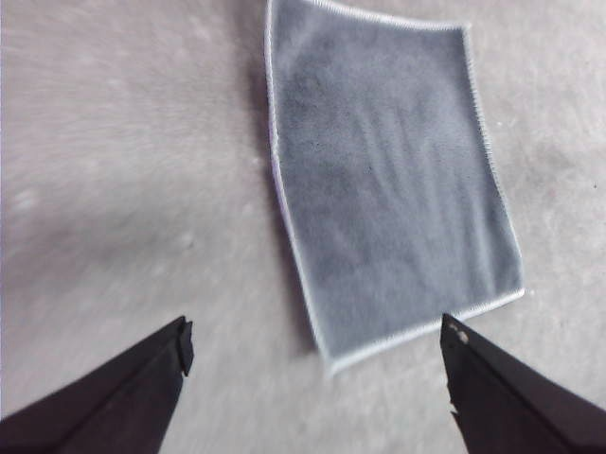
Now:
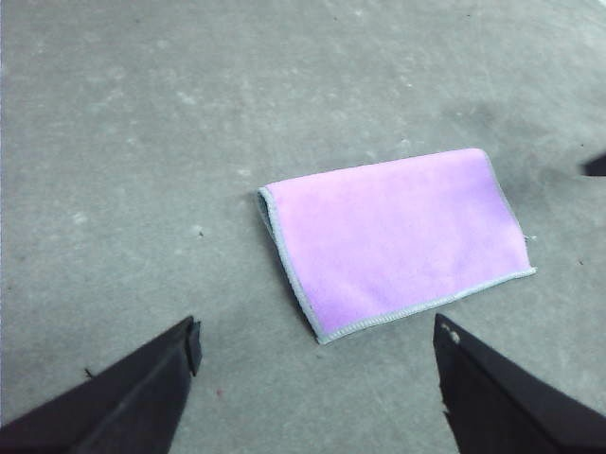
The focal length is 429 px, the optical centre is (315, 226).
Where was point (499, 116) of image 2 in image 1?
[534, 135]
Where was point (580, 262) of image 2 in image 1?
[562, 324]
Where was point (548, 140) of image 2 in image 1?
[569, 175]
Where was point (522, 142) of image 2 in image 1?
[546, 173]
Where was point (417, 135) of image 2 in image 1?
[453, 144]
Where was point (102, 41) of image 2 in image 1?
out of view
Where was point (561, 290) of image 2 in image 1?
[540, 355]
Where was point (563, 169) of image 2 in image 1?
[573, 213]
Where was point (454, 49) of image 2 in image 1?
[512, 33]
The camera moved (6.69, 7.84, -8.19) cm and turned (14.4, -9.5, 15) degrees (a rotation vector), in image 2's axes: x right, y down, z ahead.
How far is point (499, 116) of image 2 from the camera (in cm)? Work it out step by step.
Same point in image 1: (534, 135)
Lens distortion: small
Corrected for the turn = (534, 135) rotated by (-14.4, 9.5, -15) degrees = (601, 174)
Shift in x = 601 − 499 = 102 px
Pixels from centre = 601 − 315 = 286 px
Depth = (focal length × move right − pixels from centre × move ahead) / shift = (429 × 6.69 − 286 × (-8.19)) / 102 = (2870.01 − (-2342.34)) / 102 = 5212.35 / 102 = 51.1 cm
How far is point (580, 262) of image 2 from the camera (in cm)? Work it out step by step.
Same point in image 1: (562, 324)
Lens distortion: small
Corrected for the turn = (562, 324) rotated by (-14.4, 9.5, -15) degrees = (731, 372)
Shift in x = 731 − 580 = 151 px
Pixels from centre = 731 − 315 = 416 px
Depth = (focal length × move right − pixels from centre × move ahead) / shift = (429 × 6.69 − 416 × (-8.19)) / 151 = (2870.01 − (-3407.04)) / 151 = 6277.05 / 151 = 41.6 cm
